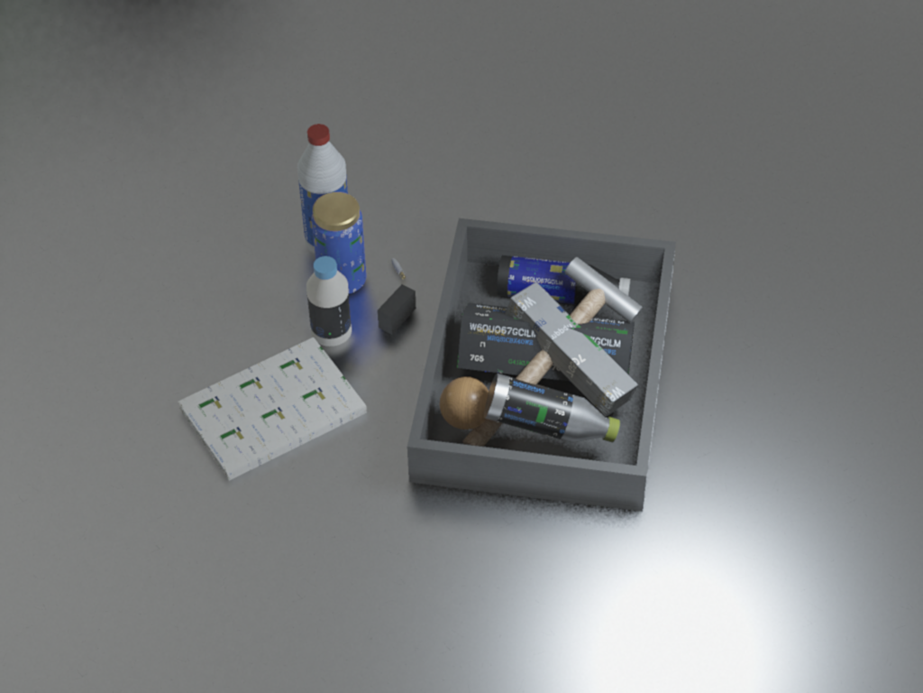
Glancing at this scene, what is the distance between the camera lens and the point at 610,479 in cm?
241.3

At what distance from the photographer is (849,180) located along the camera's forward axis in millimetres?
2829

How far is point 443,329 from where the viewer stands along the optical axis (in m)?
2.553

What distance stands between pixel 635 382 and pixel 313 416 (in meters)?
0.430

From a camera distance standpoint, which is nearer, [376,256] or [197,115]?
[376,256]

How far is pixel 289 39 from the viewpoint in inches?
119.76

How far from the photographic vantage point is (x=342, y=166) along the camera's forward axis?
2.644m

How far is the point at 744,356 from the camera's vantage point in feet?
8.580

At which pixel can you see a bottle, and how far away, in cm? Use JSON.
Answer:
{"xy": [328, 303], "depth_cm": 256.9}

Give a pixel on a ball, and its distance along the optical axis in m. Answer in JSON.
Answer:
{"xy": [464, 402], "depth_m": 2.454}

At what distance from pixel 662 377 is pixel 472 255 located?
327mm

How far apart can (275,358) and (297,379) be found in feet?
0.156

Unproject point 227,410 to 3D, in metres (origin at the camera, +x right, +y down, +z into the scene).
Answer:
(-0.306, 0.083, 2.547)

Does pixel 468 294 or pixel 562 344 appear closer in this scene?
pixel 562 344

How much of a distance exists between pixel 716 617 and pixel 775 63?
101.2cm

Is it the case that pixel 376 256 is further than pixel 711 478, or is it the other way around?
pixel 376 256

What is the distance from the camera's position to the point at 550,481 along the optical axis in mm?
2437

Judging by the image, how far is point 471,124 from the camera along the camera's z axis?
114.66 inches

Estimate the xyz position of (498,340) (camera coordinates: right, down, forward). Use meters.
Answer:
(0.048, -0.008, 2.537)
